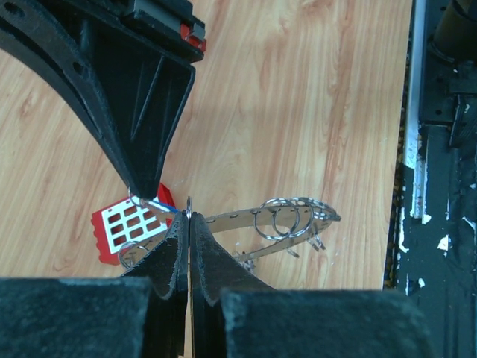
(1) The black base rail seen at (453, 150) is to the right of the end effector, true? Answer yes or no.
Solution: Yes.
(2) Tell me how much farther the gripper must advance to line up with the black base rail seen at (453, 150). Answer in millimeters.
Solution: ~153 mm.
